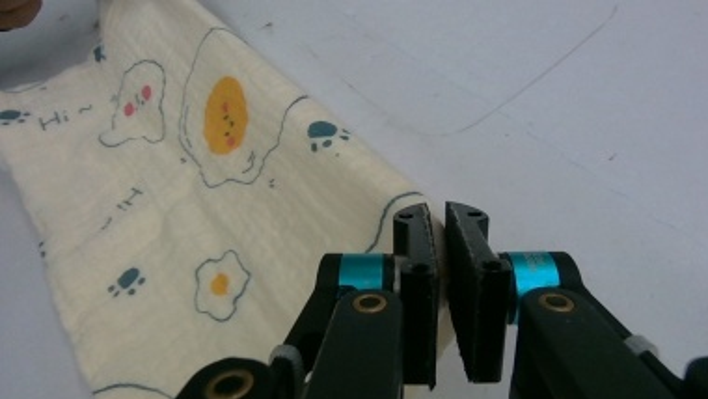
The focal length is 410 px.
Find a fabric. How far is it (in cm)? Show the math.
Pixel: (196, 179)
Endpoints: (52, 295), (299, 88)
Size in the image = √((299 − 52)² + (295 − 88)²) = 322 px
True size ≈ 15.3 cm
Distance from the camera = focal length × true size / size in the image = 410 × 15.3 / 322 = 19.5 cm
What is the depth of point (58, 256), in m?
0.202
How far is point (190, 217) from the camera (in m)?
0.199
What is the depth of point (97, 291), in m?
0.186
